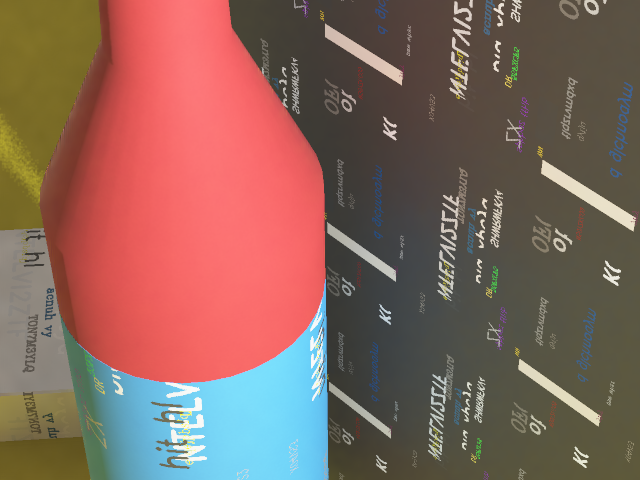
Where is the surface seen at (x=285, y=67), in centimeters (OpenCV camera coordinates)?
(-1.0, -4.9, 47.2)

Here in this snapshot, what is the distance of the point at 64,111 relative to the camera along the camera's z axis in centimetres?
74.5

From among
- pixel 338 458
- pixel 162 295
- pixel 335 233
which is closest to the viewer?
pixel 162 295

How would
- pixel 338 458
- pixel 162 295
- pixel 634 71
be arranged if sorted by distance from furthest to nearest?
pixel 338 458 > pixel 162 295 > pixel 634 71

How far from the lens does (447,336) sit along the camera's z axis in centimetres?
48.4

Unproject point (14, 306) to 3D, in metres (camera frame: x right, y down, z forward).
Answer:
(-0.115, 0.025, 0.626)

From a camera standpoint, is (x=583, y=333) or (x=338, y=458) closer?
(x=583, y=333)

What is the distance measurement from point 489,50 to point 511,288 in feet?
0.25

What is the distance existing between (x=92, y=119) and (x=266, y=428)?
10.9cm

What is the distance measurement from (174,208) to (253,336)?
0.05 metres

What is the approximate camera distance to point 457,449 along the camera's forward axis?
515mm

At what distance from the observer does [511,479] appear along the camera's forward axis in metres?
0.50

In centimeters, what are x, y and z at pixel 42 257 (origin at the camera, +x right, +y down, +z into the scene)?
(-10.8, 0.7, 64.4)

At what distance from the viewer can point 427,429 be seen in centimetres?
52.3

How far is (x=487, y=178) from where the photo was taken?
429 millimetres

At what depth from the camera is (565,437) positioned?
467 mm

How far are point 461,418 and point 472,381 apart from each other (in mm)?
21

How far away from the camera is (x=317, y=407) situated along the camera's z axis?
1.602ft

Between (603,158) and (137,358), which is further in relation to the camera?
(137,358)

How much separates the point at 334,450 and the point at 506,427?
0.11 metres

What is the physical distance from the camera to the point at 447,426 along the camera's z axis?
512 mm

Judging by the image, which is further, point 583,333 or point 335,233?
point 335,233

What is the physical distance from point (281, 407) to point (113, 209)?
87 millimetres
